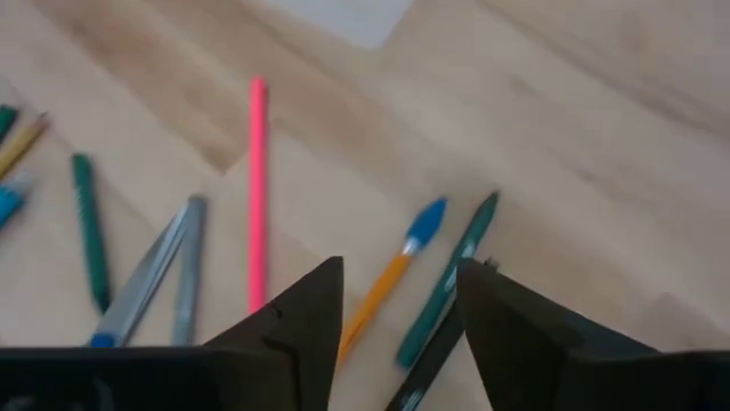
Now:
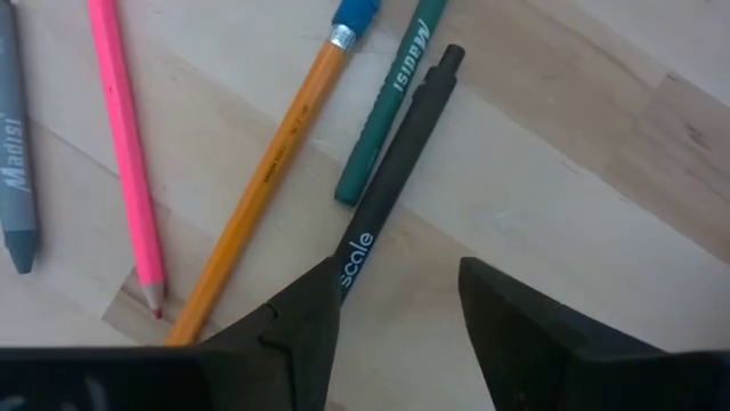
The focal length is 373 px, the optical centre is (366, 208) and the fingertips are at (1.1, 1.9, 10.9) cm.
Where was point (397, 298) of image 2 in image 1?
out of view
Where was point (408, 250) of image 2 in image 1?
[450, 405]
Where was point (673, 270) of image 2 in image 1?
out of view
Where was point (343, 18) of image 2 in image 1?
[414, 231]
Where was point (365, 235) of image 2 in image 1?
[416, 392]
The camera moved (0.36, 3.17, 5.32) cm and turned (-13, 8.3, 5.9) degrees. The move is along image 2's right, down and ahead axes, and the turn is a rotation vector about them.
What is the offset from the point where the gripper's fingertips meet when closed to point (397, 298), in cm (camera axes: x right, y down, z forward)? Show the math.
Match in image 1: out of view, so can't triangulate
Depth by eye ≈ 12.3 cm
Right of the camera = (x - centre x) · depth / focal length = (397 - 366) · 12.3 / 373 = 1.0 cm
Down from the camera = (y - centre y) · depth / focal length = (298 - 208) · 12.3 / 373 = 3.0 cm
From the fingertips = (right, down, depth) - fingertips = (1.0, 3.0, 12.3) - (1.1, 1.9, 10.9) = (-0.1, 1.1, 1.4) cm
Would closing now pinch that exact spot? maybe
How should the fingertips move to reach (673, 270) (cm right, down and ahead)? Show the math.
Match in image 1: out of view, so can't triangulate
Depth by eye ≈ 12.3 cm
Right of the camera ≈ 10.3 cm
Down from the camera ≈ 2.1 cm
From the fingertips = (right, down, depth) - fingertips = (10.3, 2.1, 12.3) - (1.1, 1.9, 10.9) = (9.2, 0.2, 1.4) cm
Would closing now pinch that exact spot? no
